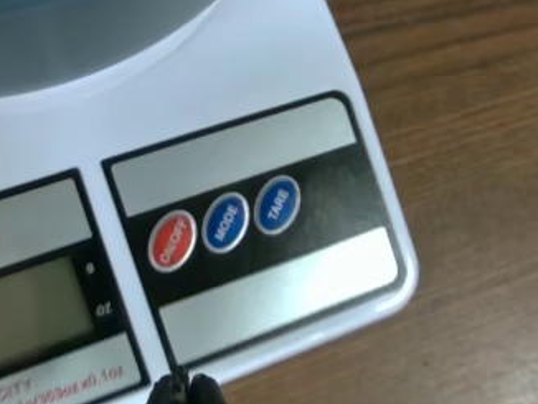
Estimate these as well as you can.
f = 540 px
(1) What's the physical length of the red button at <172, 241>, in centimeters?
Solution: 1.6 centimeters end to end.
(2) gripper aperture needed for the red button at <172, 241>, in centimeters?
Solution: I'd say 1.0 centimeters.
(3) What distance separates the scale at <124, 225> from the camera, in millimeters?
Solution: The camera is 133 millimeters from the scale at <124, 225>.
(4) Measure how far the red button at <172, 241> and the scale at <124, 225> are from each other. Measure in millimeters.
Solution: My estimate is 13 millimeters.
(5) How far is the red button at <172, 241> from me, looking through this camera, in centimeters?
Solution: The depth is 13.5 centimeters.
